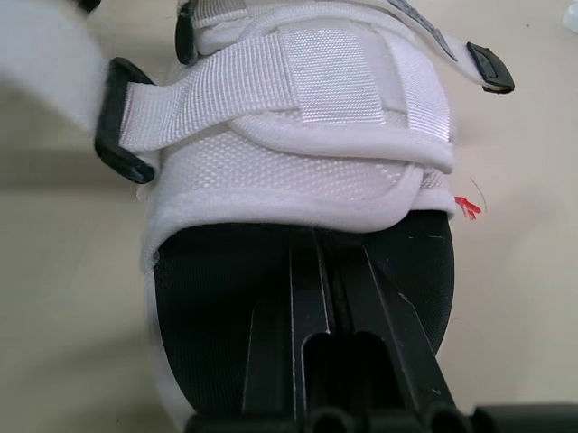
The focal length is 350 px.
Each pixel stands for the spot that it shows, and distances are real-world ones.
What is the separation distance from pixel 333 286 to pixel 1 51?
7.6cm

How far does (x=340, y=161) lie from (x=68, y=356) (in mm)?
81

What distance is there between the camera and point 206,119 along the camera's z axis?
7.8 centimetres

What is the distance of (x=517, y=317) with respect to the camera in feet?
0.361

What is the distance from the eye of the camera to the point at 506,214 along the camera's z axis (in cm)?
14.1

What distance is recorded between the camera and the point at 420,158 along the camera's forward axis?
0.080m

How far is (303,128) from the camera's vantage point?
76 millimetres

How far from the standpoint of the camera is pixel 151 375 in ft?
0.283

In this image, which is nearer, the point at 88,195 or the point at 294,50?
the point at 294,50

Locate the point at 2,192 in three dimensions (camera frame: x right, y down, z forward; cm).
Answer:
(-9.7, -0.9, 11.7)

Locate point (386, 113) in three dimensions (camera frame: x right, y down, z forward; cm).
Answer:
(2.2, -2.5, 8.3)

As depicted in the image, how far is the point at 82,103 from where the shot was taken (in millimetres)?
77

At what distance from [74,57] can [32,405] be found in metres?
0.078

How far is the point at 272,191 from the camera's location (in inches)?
2.79

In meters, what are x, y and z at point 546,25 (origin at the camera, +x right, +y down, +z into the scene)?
(0.210, -0.160, 0.289)

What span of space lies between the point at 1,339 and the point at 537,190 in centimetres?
19.4

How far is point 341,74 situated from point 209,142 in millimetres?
36

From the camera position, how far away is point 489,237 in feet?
0.431

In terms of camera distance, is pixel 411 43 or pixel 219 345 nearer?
pixel 219 345
